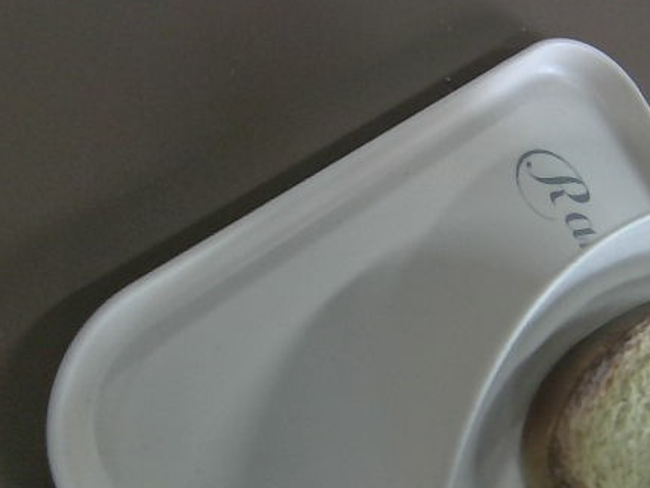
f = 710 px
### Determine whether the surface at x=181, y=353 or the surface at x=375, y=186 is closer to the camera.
The surface at x=181, y=353

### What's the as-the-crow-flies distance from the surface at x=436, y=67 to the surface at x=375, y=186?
Roughly 5.2 cm

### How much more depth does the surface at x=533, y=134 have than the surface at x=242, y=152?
Roughly 4.2 cm

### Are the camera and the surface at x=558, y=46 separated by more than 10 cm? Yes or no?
Yes

